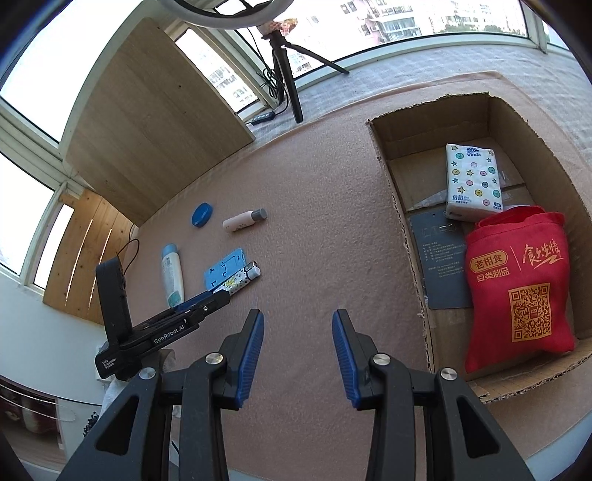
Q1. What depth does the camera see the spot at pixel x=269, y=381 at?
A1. 220 millimetres

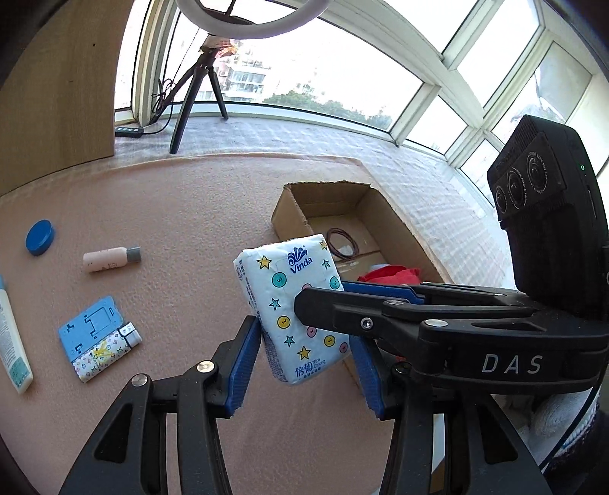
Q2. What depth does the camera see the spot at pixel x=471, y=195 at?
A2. 1062 millimetres

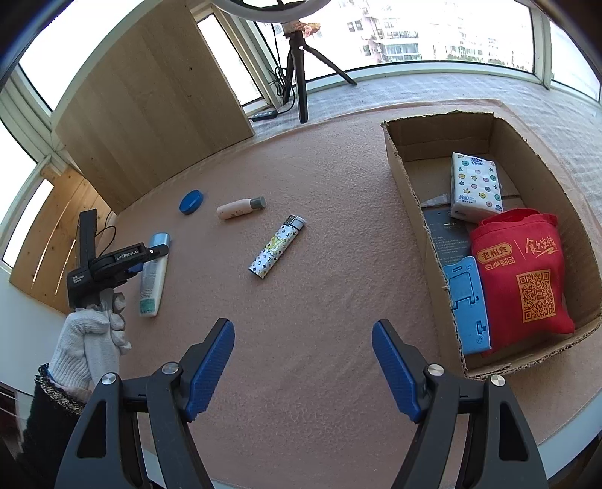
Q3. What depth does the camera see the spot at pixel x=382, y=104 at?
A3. 347 millimetres

